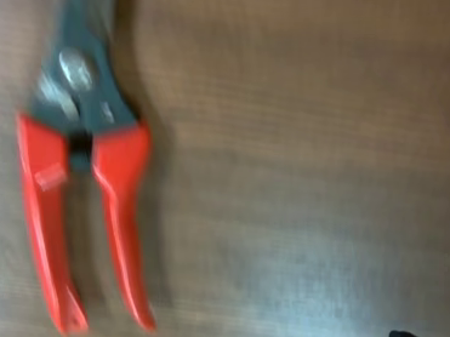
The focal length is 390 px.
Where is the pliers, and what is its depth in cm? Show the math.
Location: (84, 133)
Endpoints: (21, 163), (147, 157)
Span in the image = √((147 − 21)² + (163 − 157)²) = 126 px
Physical span ≈ 4.8 cm
Depth = focal length × physical span ÷ span in the image = 390 × 4.8 ÷ 126 = 14.9 cm
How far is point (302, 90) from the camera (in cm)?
16.3
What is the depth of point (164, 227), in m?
0.180
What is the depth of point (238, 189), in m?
0.176
